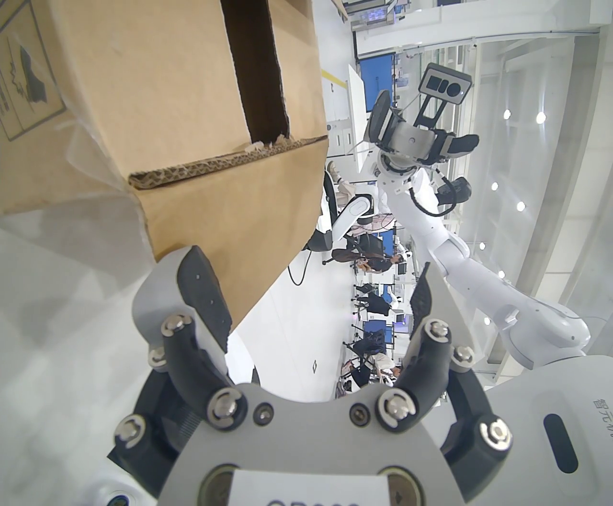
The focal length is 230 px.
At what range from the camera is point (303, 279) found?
2624 mm

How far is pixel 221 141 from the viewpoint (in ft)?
0.438

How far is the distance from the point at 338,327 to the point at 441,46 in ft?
21.916

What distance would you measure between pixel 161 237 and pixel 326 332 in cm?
364.2

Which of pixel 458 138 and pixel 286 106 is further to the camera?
pixel 458 138

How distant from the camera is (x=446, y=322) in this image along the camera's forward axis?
3.32 inches

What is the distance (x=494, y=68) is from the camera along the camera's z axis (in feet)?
17.134

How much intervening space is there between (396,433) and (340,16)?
20.499 feet

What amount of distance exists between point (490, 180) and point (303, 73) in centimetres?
789.3

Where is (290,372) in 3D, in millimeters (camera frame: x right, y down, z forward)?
(-228, 1239, 2349)

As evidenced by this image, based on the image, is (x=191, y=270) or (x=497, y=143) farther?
(x=497, y=143)

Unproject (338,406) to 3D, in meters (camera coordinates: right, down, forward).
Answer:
(0.007, 0.041, 0.060)

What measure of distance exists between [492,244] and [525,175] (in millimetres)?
2032

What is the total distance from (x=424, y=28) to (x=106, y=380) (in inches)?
291.86

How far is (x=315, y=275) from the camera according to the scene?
9.863 feet

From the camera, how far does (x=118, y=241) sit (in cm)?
21.2

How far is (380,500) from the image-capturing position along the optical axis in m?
0.047

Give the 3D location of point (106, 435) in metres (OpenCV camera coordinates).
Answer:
(-0.199, 0.176, 0.201)

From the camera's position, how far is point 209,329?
91 mm

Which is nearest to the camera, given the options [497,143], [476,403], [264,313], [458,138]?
[476,403]

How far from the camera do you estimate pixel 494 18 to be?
13.909ft

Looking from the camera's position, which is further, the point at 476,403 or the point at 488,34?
the point at 488,34

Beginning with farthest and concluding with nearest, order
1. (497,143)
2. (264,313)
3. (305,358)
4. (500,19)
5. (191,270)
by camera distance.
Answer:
(497,143) > (500,19) > (305,358) > (264,313) > (191,270)
